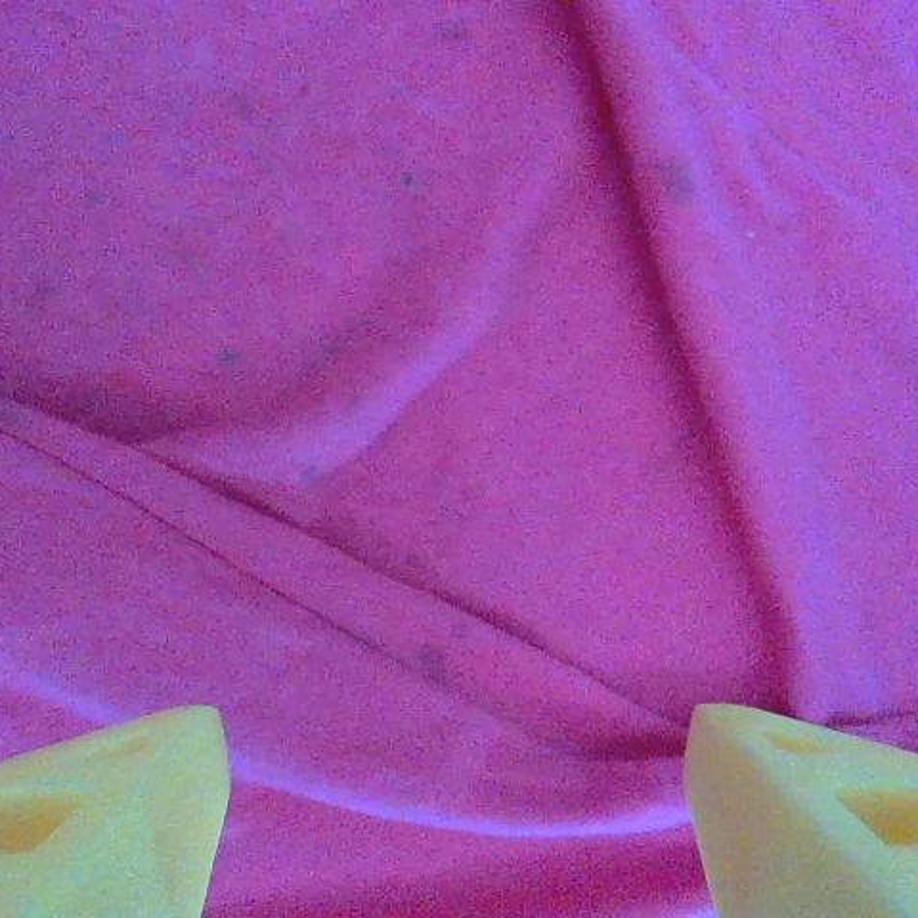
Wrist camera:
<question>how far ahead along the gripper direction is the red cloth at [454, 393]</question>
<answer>Something like 0.099 metres.</answer>
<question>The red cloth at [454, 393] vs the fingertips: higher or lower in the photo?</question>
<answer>The red cloth at [454, 393] is higher in the photo.</answer>
